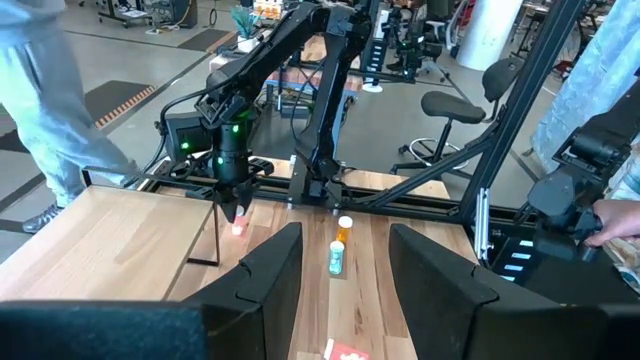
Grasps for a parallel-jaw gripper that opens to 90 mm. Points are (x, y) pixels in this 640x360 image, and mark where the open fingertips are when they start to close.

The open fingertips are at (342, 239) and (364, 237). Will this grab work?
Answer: No

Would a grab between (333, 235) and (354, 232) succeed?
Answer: Yes

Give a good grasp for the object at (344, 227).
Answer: [[326, 231], [360, 237]]

